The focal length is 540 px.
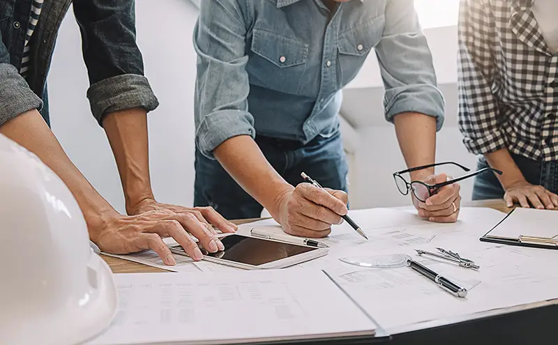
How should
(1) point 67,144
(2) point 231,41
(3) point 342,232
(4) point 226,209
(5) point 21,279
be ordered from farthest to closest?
(1) point 67,144 > (4) point 226,209 > (2) point 231,41 > (3) point 342,232 > (5) point 21,279

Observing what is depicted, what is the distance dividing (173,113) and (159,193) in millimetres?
274

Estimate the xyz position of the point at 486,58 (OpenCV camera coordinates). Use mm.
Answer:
(504, -276, 1311)

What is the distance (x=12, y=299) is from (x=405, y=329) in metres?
0.33

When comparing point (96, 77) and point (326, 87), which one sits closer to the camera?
point (96, 77)

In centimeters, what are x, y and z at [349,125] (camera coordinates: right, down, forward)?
(29, -19, 222)

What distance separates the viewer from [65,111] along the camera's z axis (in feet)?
5.14

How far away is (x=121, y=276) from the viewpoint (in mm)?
607

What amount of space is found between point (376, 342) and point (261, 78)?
81cm

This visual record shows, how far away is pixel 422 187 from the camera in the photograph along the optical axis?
105 centimetres

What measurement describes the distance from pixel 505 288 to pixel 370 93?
1.54m

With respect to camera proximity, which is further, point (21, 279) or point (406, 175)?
point (406, 175)

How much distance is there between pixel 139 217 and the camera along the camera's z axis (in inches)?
30.3

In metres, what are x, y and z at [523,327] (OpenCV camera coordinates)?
(0.23, 0.15, 0.51)

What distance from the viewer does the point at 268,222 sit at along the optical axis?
1.00 meters

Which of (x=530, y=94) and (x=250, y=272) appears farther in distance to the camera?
(x=530, y=94)

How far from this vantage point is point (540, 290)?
57cm

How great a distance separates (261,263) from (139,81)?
505 millimetres

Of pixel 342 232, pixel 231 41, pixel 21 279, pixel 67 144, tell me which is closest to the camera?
pixel 21 279

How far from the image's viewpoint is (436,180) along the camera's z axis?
1.04 metres

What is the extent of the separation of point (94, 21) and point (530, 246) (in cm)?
84

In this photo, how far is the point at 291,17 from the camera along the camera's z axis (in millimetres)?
1111

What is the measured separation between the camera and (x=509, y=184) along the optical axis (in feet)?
4.23
